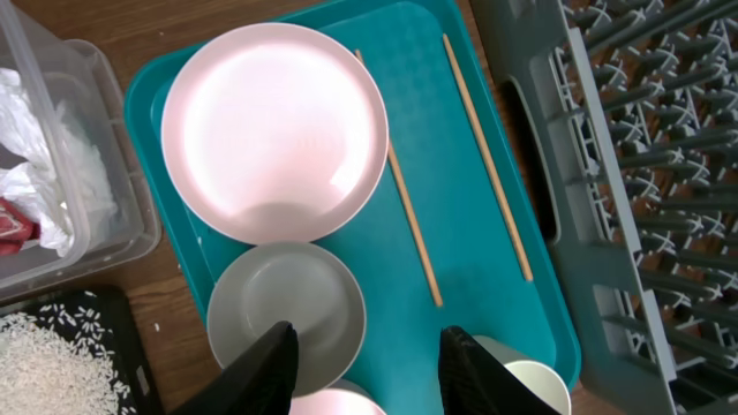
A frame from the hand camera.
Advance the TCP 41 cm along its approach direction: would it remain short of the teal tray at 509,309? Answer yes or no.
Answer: No.
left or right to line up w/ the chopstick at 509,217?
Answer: Right.
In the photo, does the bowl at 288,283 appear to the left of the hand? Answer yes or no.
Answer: Yes.
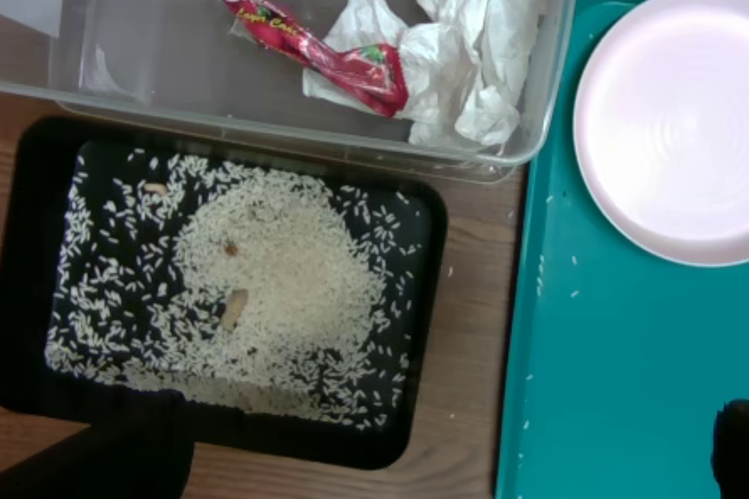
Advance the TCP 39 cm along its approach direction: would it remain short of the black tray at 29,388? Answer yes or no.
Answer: No.
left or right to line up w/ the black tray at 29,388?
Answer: Left.
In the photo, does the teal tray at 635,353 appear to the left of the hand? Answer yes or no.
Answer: No.
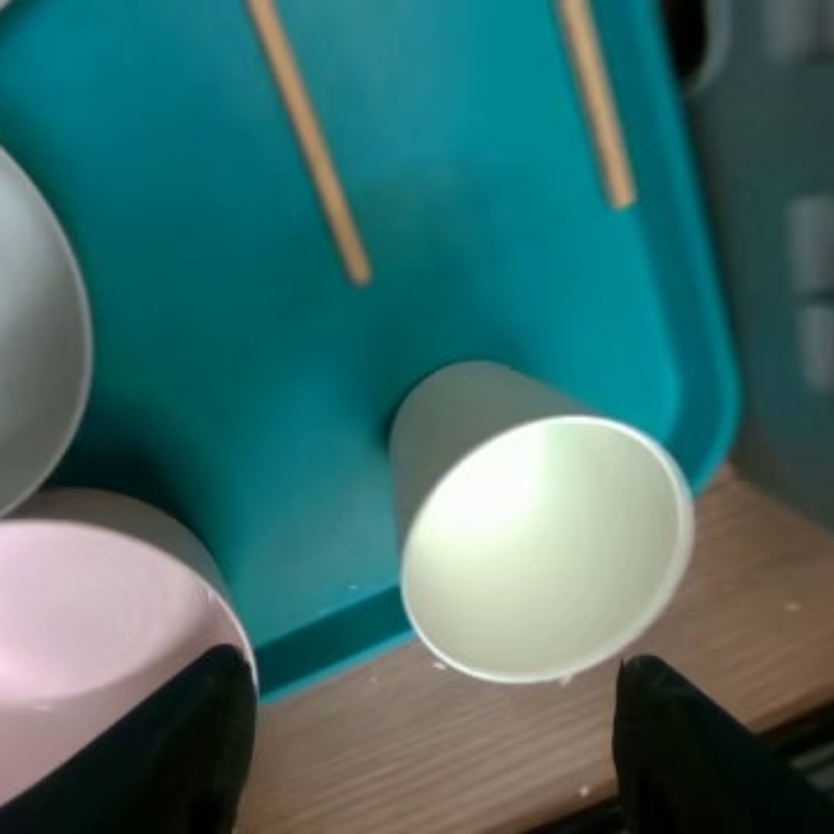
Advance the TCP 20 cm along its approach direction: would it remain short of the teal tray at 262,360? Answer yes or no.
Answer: No.
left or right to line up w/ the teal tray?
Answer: Left.
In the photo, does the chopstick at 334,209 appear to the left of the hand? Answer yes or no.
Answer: Yes.
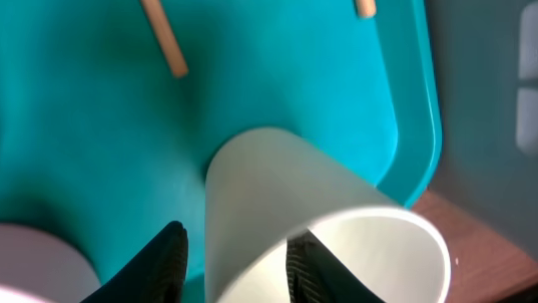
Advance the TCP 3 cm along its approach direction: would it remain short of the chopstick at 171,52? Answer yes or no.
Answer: Yes.
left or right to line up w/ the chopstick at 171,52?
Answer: Left.
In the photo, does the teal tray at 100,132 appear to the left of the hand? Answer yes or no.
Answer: Yes.
